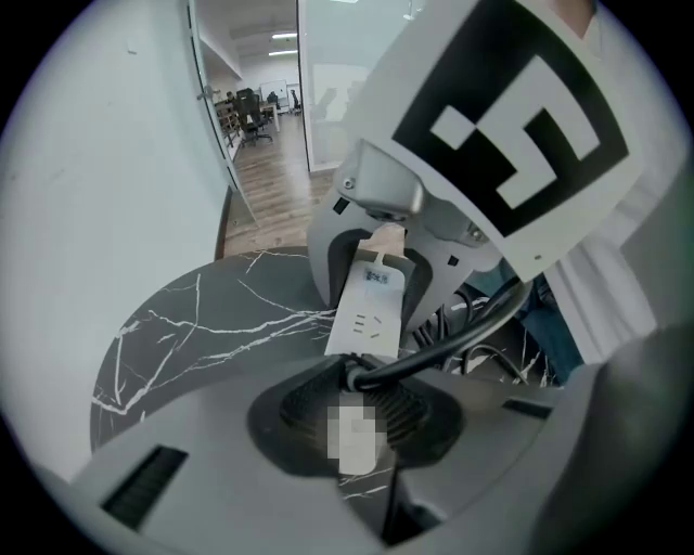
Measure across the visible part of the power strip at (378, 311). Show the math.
True span ≈ 5.5 cm
Opposite edges: (339, 306), (400, 314)
Span in pixels = √((400 − 339)² + (314 − 306)²) = 62 px
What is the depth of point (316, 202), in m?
1.41
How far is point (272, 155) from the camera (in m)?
2.02
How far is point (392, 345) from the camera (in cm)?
12.0
